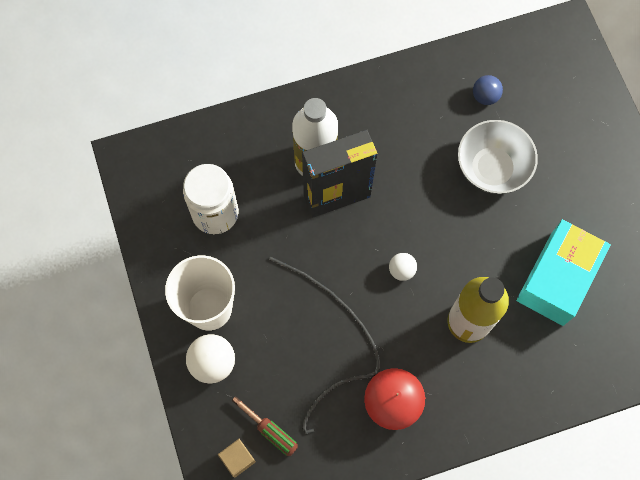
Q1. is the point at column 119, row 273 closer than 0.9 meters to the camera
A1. No.

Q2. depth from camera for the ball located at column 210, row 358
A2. 1.23 meters.

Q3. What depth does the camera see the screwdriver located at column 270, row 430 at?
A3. 1.24 meters.

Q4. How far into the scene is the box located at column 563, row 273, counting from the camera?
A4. 1.27 meters.

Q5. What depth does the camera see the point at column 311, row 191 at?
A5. 1.26 meters.

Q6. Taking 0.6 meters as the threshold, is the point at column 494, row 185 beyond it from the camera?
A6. Yes.

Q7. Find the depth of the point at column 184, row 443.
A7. 1.26 meters.

